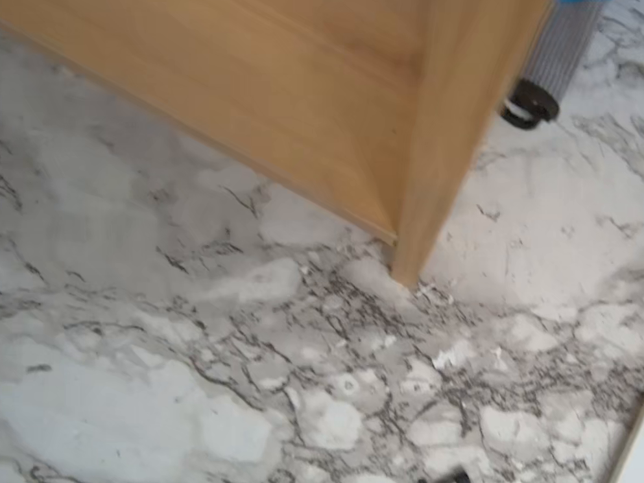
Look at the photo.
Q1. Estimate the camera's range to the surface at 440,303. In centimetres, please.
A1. approx. 22.1cm

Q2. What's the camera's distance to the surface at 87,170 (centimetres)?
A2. approx. 23.2cm

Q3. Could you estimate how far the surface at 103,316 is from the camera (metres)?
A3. approx. 0.220m

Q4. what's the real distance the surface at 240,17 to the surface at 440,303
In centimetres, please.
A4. approx. 14.7cm

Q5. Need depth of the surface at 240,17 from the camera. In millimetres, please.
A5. approx. 159mm

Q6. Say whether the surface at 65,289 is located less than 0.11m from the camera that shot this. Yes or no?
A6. no

